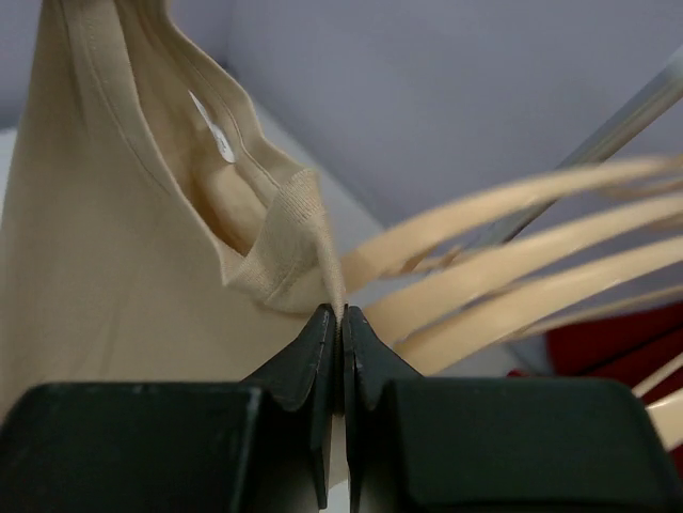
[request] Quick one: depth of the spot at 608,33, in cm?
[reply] about 40.2 cm
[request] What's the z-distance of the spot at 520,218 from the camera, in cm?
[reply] about 34.6 cm
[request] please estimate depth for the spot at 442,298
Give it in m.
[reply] about 0.213 m
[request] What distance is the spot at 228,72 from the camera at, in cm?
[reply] about 82.9 cm
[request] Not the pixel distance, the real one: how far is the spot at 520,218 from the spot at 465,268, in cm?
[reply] about 15.2 cm
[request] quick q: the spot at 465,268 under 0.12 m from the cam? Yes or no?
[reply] no
